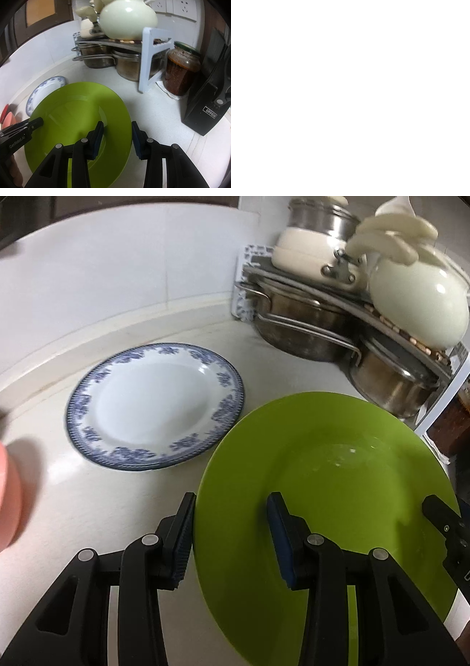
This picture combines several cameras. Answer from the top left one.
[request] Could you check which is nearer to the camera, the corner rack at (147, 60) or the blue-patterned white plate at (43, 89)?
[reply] The corner rack
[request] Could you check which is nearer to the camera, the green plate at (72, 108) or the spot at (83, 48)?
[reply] The green plate at (72, 108)
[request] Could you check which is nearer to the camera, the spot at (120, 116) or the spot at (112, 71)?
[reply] The spot at (120, 116)
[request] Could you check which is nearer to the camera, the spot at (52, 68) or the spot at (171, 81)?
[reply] The spot at (171, 81)
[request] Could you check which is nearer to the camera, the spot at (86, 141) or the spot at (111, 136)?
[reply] The spot at (86, 141)
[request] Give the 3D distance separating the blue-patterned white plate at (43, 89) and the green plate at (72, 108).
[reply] About 11.1 inches
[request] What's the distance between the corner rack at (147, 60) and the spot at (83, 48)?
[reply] About 10.6 inches
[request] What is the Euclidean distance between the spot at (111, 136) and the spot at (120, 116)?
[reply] About 1.2 inches
